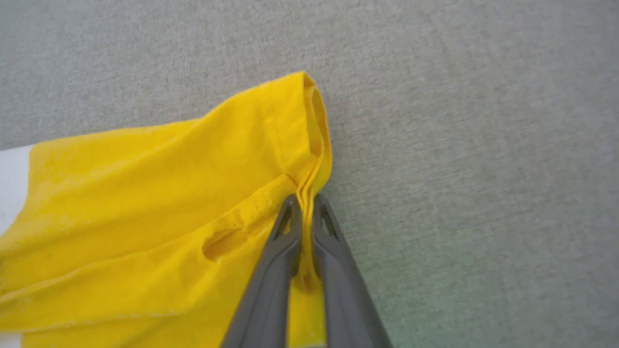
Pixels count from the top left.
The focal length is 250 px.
depth of pixel (x=391, y=100)
(Unit: millimeters) Roughly is fine. Just the number.
119
In three-dimensional space, how far apart are pixel (x=151, y=229) and pixel (x=391, y=100)? (Unit: millimeters) Roughly is fine. Just the number.
121
Based on this photo, what's the distance between pixel (x=26, y=85) and pixel (x=304, y=54)? (Unit: millimeters) Roughly is fine. Just the number.
170
ok so pixel (x=337, y=107) and pixel (x=26, y=85), which one is further away from the camera in this shot
pixel (x=26, y=85)
For this image, is pixel (x=151, y=229) less than 60 mm away from the camera? Write 1 for yes and 0 for no.
0
Pixel (x=343, y=85) is less than 50 mm from camera, true? Write 1 for yes and 0 for no.
0
